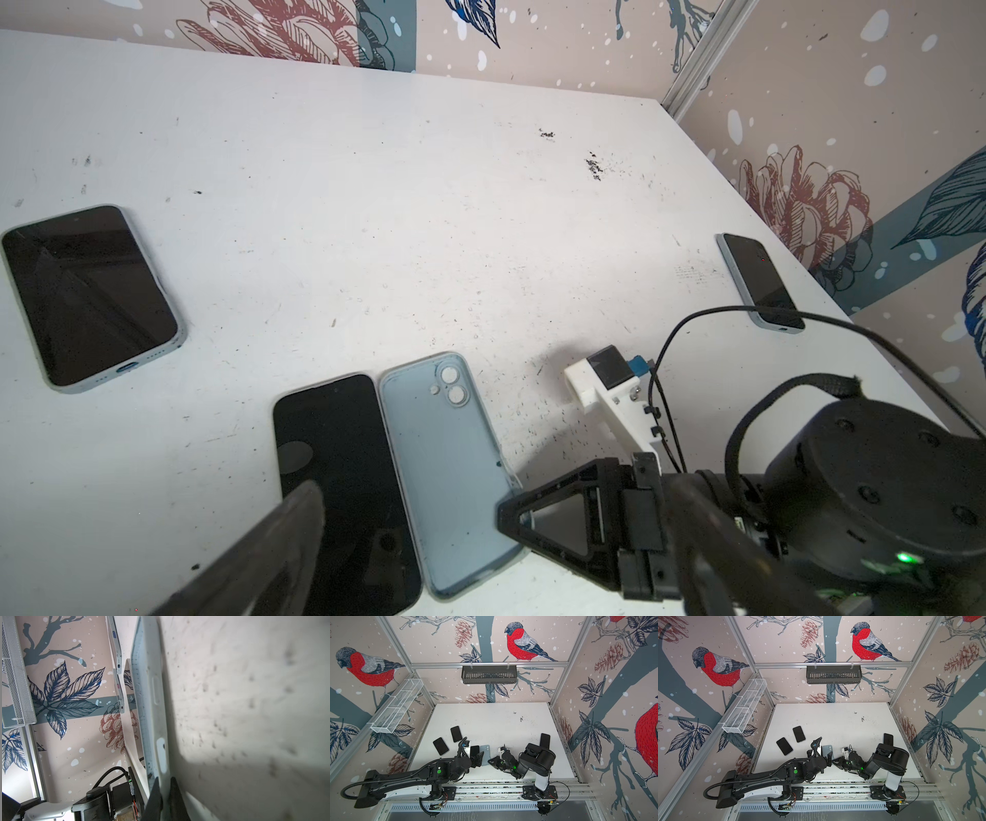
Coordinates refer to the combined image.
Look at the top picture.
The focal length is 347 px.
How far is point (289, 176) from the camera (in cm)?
37.8
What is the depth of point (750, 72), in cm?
63.4
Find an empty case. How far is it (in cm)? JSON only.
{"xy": [453, 480], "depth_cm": 25.7}
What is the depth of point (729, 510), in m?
0.196
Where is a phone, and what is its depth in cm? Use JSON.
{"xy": [342, 480], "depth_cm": 23.6}
